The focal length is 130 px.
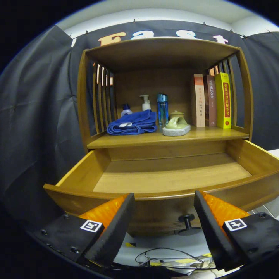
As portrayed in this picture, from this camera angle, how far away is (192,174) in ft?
1.206

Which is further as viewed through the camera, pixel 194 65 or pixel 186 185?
pixel 194 65

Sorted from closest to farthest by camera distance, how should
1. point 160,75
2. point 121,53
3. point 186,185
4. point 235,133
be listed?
point 186,185 → point 235,133 → point 121,53 → point 160,75

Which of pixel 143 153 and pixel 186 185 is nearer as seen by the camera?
pixel 186 185

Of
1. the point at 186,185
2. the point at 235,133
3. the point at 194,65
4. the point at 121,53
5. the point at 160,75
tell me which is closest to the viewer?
the point at 186,185

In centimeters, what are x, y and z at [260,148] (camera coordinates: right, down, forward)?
(35.7, 2.6, 24.9)

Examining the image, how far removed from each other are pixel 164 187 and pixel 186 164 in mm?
158

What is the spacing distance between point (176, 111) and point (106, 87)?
38.7cm

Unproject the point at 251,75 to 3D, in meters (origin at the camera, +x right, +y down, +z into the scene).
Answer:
(0.987, -0.727, 0.663)

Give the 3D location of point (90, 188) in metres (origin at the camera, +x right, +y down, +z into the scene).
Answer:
(-0.156, 0.163, 0.339)

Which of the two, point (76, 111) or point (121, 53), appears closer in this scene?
point (121, 53)

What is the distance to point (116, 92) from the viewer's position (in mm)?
689

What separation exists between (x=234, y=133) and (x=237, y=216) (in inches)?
15.76

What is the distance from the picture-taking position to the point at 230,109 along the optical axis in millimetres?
413

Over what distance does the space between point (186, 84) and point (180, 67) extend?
0.129 meters

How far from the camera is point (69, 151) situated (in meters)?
0.957

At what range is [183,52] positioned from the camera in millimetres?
381

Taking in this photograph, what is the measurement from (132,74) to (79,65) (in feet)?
1.281

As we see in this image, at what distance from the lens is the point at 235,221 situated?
5.0cm

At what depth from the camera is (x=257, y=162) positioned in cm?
25.2

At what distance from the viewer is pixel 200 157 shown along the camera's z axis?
0.469 m

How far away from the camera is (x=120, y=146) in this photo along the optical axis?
380mm

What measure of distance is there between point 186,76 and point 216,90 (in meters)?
0.243
